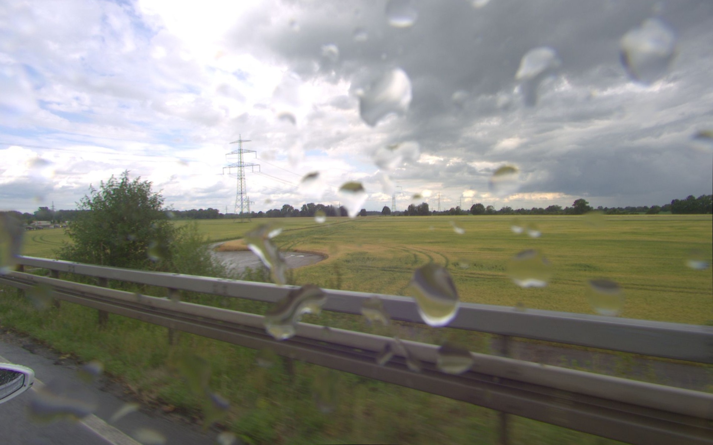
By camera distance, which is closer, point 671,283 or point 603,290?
point 603,290

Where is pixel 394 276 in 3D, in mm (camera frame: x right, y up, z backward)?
(3111, -3777, -30312)

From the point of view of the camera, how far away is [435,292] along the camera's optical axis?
24498 millimetres

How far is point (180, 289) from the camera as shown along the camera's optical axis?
14.2ft

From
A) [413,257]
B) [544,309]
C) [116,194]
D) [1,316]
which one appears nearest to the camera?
[1,316]

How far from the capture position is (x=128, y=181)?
911 cm

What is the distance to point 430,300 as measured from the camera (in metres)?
22.2

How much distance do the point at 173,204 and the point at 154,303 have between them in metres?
3.64

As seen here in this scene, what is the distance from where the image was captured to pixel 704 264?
35.9 metres

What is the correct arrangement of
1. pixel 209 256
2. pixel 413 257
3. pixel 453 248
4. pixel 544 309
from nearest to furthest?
pixel 209 256
pixel 544 309
pixel 413 257
pixel 453 248

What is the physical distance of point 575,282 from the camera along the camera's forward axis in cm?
2854

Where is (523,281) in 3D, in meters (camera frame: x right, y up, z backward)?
(12.85, -3.85, -28.16)

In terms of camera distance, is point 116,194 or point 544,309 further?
point 544,309

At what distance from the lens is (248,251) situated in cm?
6133

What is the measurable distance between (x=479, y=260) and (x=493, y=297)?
1916 centimetres

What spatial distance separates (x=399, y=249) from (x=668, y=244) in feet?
136

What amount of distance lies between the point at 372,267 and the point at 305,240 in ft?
130

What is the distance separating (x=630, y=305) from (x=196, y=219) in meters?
23.0

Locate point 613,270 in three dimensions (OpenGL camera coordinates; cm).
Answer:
(2319, -361, -3291)

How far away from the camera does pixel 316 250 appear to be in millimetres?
58588

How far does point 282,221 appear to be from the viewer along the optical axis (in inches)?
249

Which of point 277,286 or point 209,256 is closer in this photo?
point 277,286

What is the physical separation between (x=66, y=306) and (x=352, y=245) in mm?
56581
